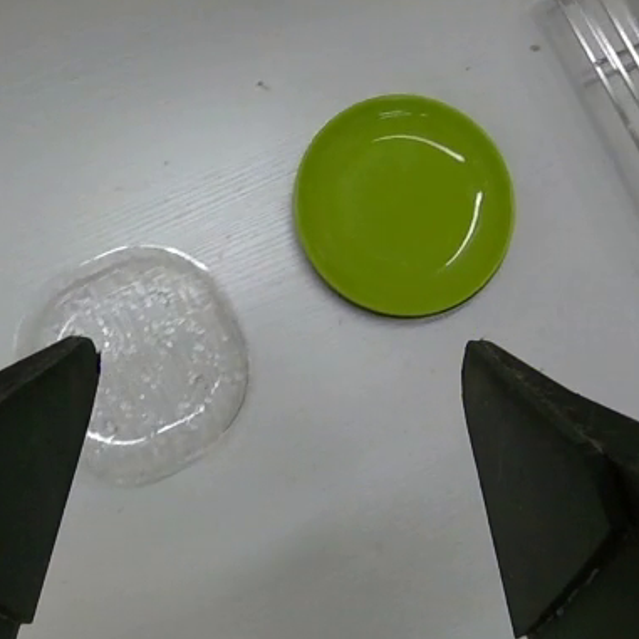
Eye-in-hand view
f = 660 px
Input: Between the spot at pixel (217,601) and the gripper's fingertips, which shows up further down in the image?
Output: The spot at pixel (217,601).
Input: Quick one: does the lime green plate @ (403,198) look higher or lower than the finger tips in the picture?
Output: Higher.
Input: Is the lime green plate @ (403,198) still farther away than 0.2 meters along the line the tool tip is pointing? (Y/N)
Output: Y.
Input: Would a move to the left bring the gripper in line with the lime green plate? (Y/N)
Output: N.
